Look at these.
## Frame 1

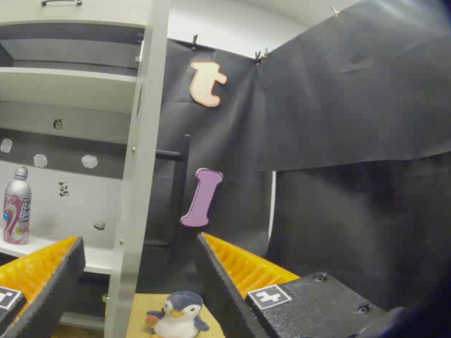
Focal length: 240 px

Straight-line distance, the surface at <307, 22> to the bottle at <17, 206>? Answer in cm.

Approximately 284.7 centimeters.

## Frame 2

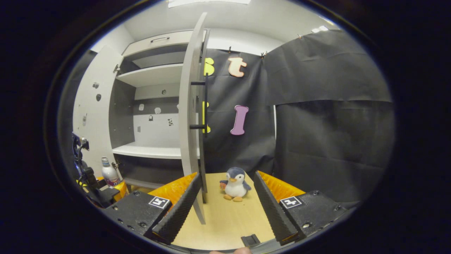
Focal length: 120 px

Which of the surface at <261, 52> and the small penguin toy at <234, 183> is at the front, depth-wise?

The small penguin toy at <234, 183>.

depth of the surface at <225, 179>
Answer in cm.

Approximately 78.2 centimeters.

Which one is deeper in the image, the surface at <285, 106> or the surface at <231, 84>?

The surface at <231, 84>.

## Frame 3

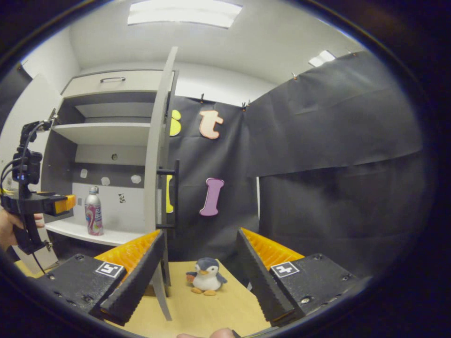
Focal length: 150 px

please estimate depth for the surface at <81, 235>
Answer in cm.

Approximately 25.7 centimeters.

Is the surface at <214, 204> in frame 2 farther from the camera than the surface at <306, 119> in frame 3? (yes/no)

No.

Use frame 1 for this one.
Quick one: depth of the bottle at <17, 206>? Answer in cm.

Approximately 30.3 centimeters.

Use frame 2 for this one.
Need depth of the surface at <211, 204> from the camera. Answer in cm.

Approximately 47.1 centimeters.

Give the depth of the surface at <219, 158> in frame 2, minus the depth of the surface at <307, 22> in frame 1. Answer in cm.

-101.7 centimeters.

